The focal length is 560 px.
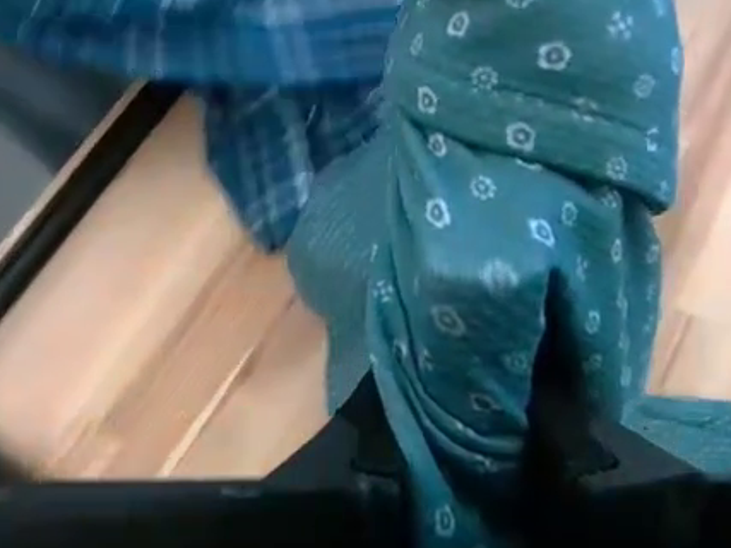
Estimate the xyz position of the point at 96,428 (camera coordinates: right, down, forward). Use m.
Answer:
(-0.201, 0.117, 0.427)

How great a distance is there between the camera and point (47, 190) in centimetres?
47.0

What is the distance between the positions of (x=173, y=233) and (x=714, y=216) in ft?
1.45

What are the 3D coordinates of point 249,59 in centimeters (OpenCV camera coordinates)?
(-9.6, -18.0, 46.9)

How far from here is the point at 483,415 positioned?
2.77 inches

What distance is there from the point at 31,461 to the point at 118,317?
4.72 inches

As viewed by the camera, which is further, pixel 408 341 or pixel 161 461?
pixel 161 461

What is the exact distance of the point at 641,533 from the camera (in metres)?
0.05

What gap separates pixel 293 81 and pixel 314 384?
0.821 feet

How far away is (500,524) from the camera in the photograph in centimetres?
7.4

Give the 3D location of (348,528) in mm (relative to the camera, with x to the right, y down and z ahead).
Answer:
(-1, 17, 37)

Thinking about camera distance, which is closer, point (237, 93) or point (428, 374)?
point (428, 374)

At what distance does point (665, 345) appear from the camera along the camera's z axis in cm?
40.8

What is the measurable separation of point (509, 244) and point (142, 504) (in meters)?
0.05

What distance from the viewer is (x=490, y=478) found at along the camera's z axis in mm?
71

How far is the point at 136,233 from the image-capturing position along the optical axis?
465 mm

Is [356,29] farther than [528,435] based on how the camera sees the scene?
Yes

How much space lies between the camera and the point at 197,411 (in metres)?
0.42

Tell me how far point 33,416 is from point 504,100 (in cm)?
46.8

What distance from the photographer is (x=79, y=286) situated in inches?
17.97
